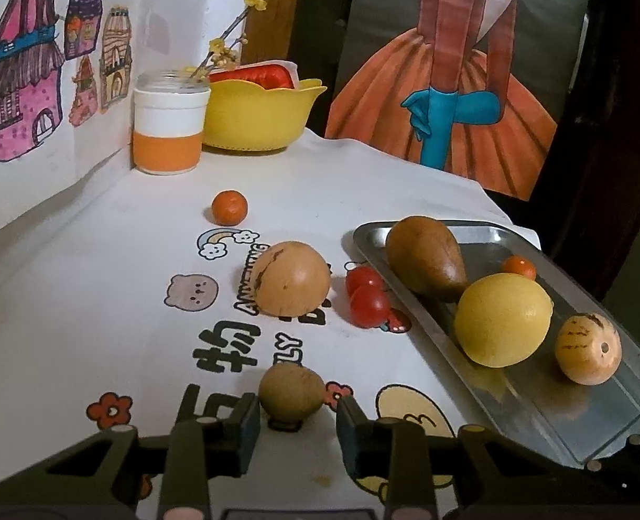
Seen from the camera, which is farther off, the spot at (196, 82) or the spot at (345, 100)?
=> spot at (345, 100)
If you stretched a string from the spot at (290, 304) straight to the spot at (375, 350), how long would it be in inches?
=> 2.2
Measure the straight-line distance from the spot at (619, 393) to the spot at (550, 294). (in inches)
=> 4.7
